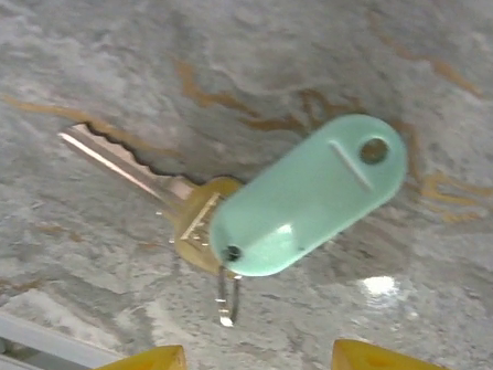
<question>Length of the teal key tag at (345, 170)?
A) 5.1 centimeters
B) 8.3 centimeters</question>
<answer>A) 5.1 centimeters</answer>
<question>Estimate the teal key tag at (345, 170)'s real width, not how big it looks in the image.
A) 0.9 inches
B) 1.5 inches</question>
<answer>A) 0.9 inches</answer>
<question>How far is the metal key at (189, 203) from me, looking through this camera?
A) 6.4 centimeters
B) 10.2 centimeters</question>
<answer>B) 10.2 centimeters</answer>
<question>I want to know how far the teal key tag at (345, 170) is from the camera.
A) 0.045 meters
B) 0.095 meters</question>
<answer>B) 0.095 meters</answer>
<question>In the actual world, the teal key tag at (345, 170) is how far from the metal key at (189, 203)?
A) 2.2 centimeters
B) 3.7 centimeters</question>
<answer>B) 3.7 centimeters</answer>
